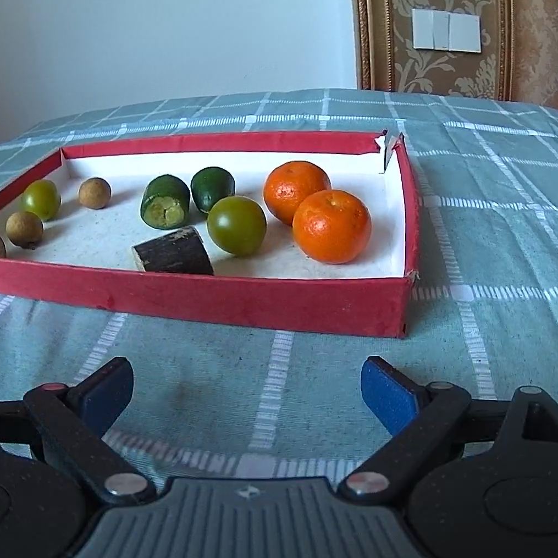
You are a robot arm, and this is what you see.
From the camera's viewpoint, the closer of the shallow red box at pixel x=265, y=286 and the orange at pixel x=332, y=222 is the shallow red box.
